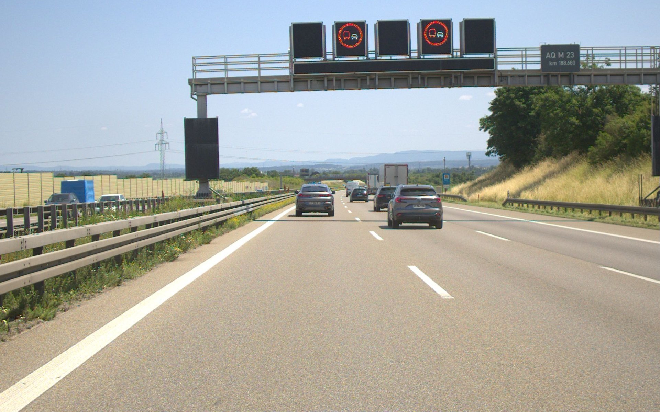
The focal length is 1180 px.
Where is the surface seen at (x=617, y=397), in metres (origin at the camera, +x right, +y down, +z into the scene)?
(2.08, 1.39, 8.45)

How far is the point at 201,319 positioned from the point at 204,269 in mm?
7584

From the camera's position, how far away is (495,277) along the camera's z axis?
759 inches

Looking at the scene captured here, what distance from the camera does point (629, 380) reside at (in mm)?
9138

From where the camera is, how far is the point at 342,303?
1490 centimetres

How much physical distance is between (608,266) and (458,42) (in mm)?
31511

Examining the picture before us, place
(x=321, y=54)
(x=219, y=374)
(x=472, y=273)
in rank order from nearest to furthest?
1. (x=219, y=374)
2. (x=472, y=273)
3. (x=321, y=54)

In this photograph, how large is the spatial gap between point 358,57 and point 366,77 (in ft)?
4.92

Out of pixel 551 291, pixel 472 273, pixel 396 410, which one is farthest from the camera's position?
pixel 472 273

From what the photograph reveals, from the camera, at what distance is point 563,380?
910 cm

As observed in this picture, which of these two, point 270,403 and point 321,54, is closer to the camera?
point 270,403

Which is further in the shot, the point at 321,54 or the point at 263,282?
the point at 321,54

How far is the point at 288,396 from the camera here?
8.38 metres

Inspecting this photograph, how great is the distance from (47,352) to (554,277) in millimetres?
10630

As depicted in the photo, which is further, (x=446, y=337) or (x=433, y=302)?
(x=433, y=302)

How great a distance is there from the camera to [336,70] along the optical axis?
52.4 m

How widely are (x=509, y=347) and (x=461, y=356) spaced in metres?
0.75

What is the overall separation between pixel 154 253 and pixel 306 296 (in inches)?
267

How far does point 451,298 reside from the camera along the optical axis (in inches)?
617

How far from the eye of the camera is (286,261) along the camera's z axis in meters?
23.2

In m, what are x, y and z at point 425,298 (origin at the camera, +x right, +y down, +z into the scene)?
(1.31, 1.28, 15.70)

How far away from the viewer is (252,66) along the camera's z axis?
5288 cm

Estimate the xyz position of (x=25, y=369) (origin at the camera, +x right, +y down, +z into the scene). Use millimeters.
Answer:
(-2444, 1349, 9510)
